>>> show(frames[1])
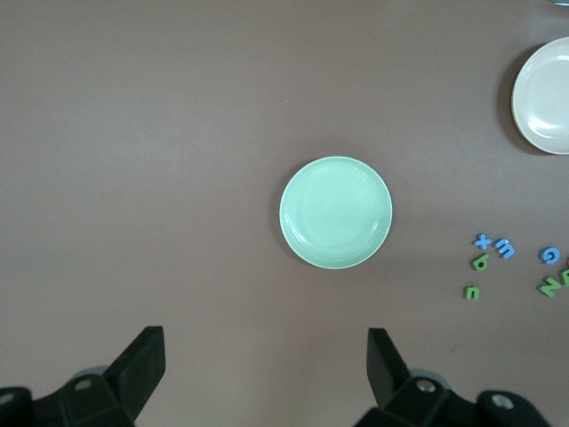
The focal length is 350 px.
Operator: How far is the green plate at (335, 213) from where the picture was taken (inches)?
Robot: 24.8
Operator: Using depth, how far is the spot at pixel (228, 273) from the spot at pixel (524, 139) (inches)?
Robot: 23.6
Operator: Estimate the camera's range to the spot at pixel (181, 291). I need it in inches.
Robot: 25.2
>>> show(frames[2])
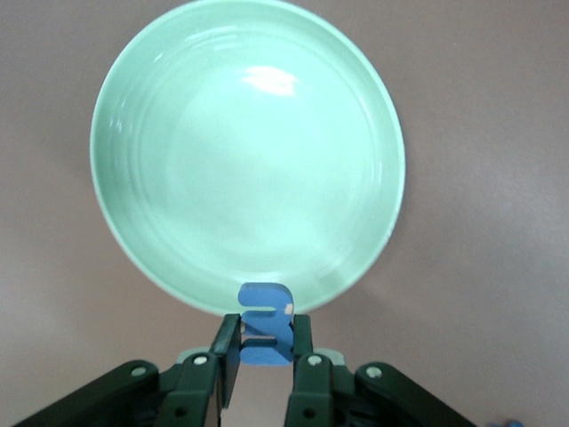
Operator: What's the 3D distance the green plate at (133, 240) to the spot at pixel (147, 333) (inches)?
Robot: 3.9
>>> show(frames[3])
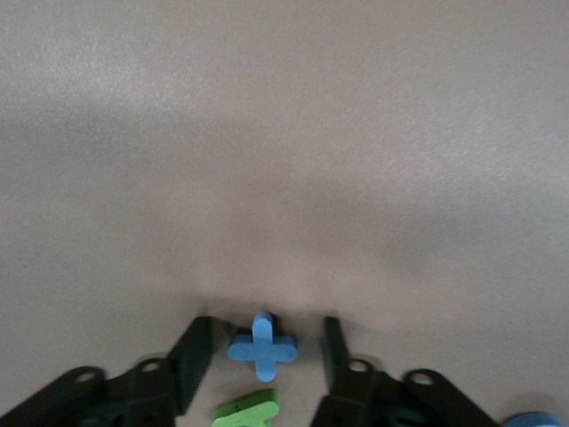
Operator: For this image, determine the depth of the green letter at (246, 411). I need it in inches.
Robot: 5.9
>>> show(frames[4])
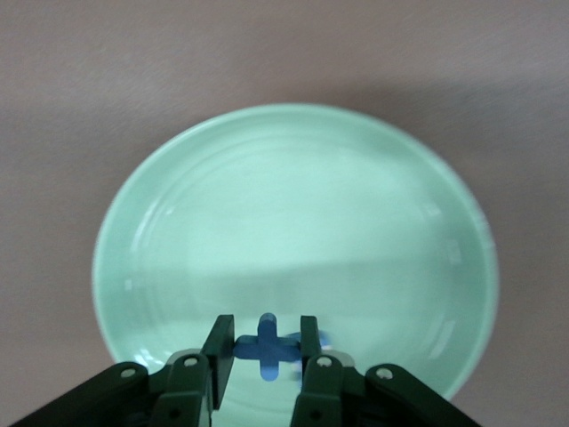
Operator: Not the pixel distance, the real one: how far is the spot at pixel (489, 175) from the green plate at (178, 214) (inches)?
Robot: 6.4
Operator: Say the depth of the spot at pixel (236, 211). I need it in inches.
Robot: 7.1
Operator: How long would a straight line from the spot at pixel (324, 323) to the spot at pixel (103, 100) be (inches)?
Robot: 6.6
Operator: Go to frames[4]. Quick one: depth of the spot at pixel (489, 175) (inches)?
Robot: 6.9
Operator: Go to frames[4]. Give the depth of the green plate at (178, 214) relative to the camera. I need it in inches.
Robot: 7.1
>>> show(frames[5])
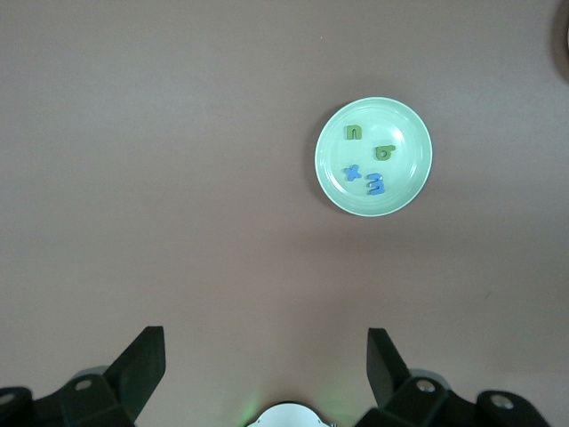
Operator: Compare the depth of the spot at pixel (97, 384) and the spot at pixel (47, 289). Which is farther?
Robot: spot at pixel (47, 289)
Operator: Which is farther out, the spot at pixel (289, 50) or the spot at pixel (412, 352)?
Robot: spot at pixel (412, 352)
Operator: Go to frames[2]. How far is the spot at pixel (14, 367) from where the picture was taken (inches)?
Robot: 13.1
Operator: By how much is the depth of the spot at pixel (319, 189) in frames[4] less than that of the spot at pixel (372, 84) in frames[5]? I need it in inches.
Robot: 16.0
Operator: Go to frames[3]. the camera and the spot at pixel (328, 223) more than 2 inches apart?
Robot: yes
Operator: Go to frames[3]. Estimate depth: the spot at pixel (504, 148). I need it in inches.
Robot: 5.4
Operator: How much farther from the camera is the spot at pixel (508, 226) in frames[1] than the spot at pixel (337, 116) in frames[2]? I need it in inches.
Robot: 17.1
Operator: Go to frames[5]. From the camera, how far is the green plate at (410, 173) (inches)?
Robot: 23.9
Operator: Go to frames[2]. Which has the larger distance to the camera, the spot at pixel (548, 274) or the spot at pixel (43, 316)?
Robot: spot at pixel (43, 316)
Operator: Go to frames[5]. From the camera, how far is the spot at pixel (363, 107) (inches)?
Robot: 22.7
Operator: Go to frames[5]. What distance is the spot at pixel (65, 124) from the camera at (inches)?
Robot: 23.0
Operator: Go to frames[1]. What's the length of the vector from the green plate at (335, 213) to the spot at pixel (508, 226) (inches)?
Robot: 13.1
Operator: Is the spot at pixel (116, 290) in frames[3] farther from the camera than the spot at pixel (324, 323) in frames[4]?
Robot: no
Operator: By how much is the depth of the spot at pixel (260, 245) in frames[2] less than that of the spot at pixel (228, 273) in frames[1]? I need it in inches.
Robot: 15.4
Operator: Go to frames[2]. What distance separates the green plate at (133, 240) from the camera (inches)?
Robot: 9.6
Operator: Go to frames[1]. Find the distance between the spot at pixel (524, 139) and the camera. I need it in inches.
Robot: 24.8
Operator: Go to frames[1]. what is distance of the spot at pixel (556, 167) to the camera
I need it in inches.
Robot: 25.1
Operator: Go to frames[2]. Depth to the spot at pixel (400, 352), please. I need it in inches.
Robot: 10.4
